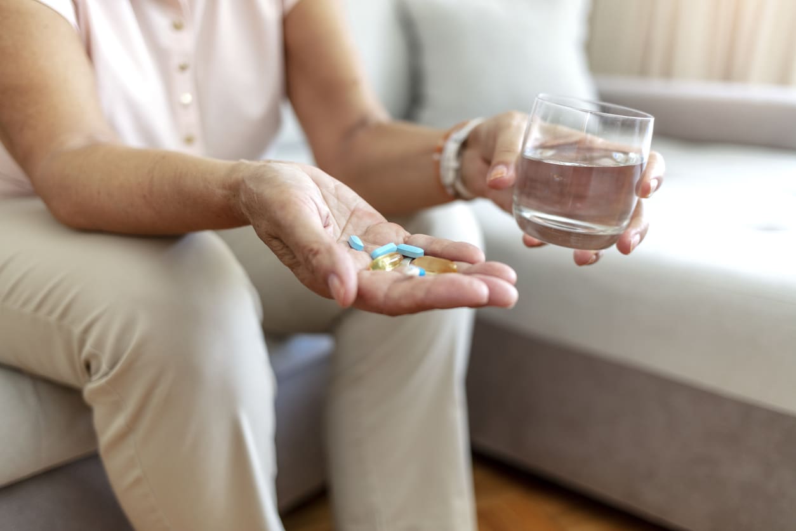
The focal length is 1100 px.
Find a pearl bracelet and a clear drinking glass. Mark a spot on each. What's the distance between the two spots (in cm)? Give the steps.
Pearl bracelet: pixel (455, 159), depth ≈ 78.1 cm
Clear drinking glass: pixel (580, 170), depth ≈ 60.7 cm
Difference across the image ≈ 6.4 cm
Depth difference = 78.1 - 60.7 = 17.4 cm
Straight-line distance = sqrt(difference across the image^2 + depth difference^2) = sqrt(6.4^2 + 17.4^2) = 18.5 cm
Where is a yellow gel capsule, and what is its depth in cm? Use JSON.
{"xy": [435, 264], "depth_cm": 57.5}
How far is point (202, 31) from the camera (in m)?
0.806
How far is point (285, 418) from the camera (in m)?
0.921
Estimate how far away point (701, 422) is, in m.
0.881
